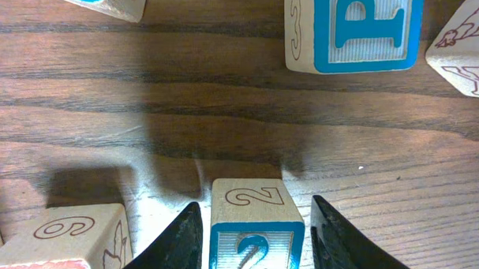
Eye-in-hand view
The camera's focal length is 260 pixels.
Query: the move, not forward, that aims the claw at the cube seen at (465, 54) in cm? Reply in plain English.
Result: I'd say 7.2 centimeters to the right and 5.9 centimeters up.
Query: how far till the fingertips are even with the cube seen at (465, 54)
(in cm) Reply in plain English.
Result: Roughly 1.6 centimeters.
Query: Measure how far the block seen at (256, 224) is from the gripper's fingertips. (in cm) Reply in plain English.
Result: 1.7 centimeters away.
